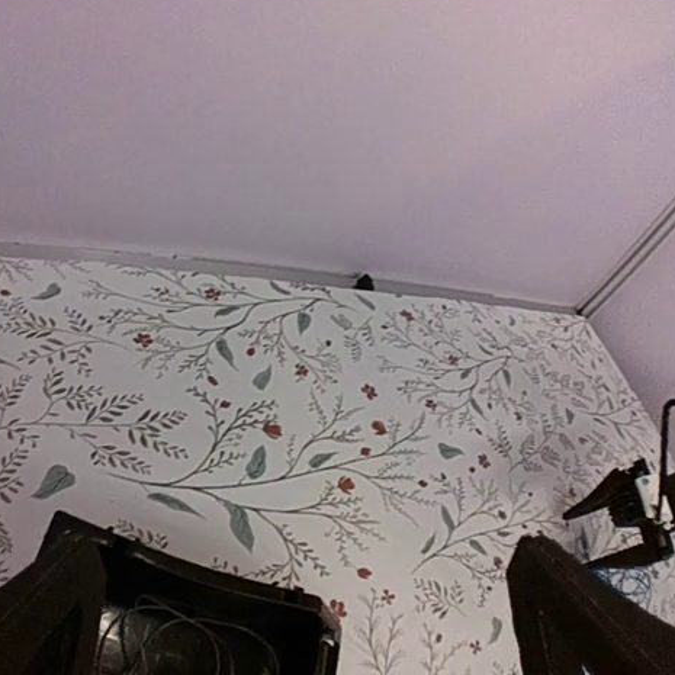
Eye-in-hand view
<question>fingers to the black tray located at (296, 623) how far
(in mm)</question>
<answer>192 mm, roughly.</answer>
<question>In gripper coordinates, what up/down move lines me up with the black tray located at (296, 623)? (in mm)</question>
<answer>Shift 172 mm down.</answer>
